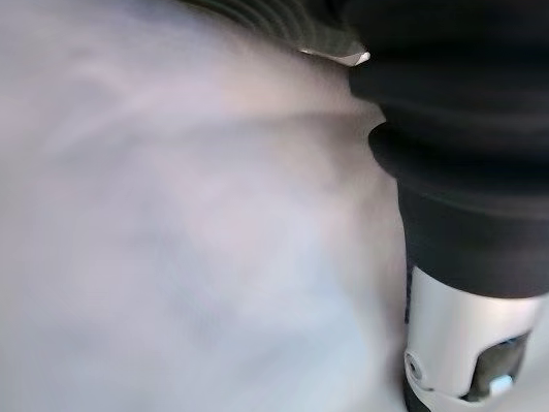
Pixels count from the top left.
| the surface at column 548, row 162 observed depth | 8.1cm |
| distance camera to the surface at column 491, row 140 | 8.8cm |
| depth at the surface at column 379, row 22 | 7.6cm |
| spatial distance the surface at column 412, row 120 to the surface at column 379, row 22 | 2.4cm |
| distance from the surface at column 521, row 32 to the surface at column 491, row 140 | 3.4cm |
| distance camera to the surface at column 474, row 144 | 8.4cm |
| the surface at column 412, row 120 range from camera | 8.1cm |
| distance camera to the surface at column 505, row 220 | 8.1cm |
